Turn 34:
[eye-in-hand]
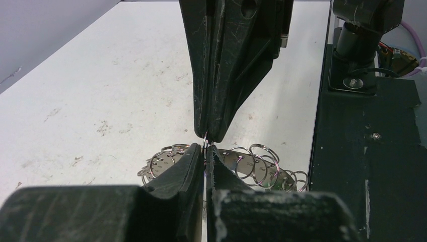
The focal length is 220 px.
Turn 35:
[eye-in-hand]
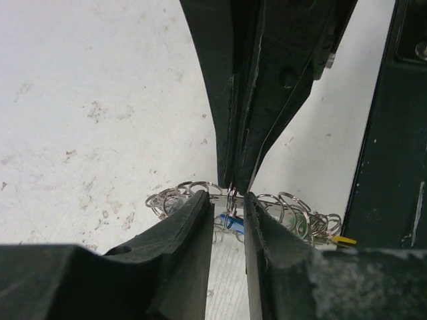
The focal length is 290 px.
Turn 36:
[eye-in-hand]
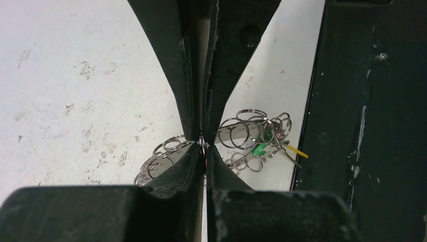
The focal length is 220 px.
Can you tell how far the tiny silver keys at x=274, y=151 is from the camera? 273 millimetres
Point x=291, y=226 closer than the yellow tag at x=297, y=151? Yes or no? yes
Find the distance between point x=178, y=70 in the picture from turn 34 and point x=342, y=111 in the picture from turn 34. 322 millimetres
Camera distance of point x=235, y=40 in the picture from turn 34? 119 millimetres
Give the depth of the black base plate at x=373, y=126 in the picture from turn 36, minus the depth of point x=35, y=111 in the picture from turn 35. -187 millimetres
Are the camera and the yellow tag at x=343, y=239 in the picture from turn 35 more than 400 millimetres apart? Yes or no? no
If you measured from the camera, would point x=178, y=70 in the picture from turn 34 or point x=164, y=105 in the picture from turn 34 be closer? point x=164, y=105 in the picture from turn 34
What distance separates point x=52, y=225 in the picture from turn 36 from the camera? 30 millimetres
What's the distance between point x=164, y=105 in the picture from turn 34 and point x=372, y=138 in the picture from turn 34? 336 millimetres
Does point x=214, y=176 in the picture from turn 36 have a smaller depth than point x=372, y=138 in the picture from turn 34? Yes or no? yes
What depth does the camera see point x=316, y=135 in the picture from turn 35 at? 333 millimetres
